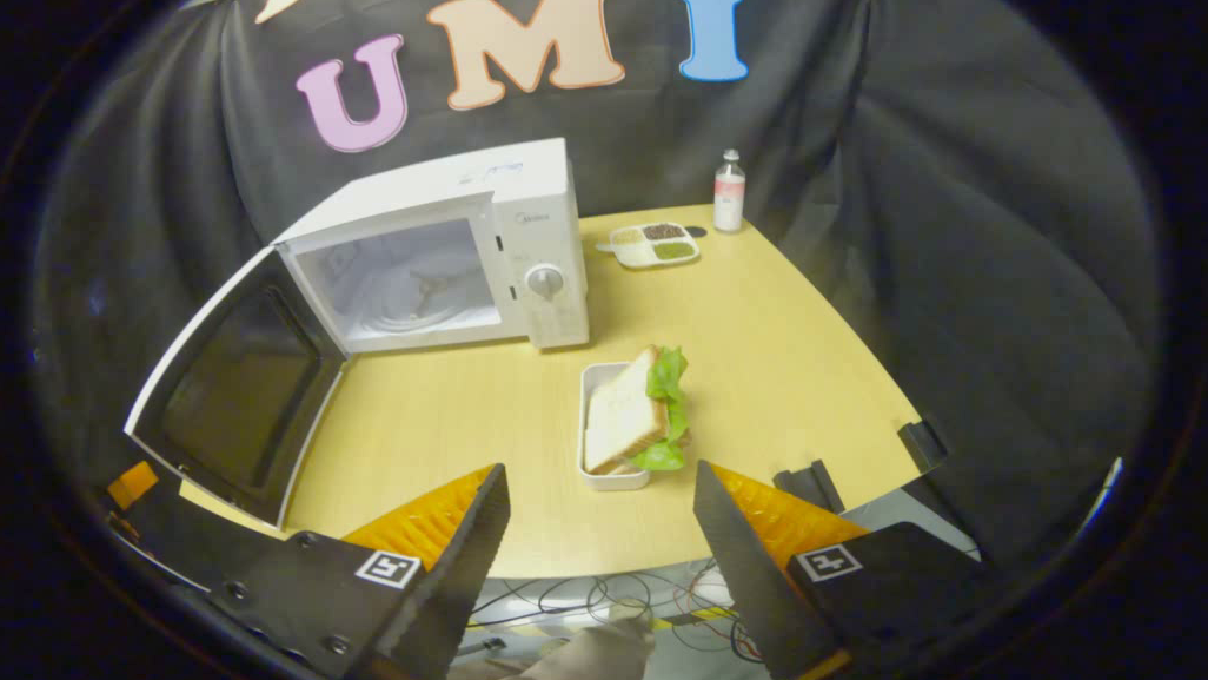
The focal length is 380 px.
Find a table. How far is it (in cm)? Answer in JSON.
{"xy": [763, 352], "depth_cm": 47.4}
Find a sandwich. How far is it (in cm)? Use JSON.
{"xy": [631, 415], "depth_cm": 32.8}
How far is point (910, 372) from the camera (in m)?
0.735
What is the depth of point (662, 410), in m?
0.304
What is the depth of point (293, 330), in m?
0.409
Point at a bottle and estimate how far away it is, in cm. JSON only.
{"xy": [730, 190], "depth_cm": 67.1}
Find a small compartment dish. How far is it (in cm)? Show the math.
Position in the image: (650, 243)
Edge pixels: (609, 248), (694, 240)
Size in pixels = sqrt((694 - 609)^2 + (248 - 240)^2) = 85 px
Real size ≈ 16.9 cm
Depth = focal length * real size / size in pixels = 380 * 16.9 / 85 = 75.6 cm
